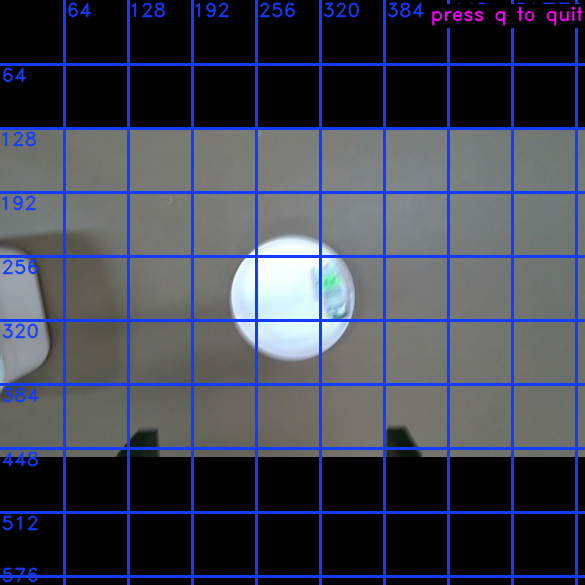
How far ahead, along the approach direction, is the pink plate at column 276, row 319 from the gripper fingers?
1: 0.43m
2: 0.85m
1
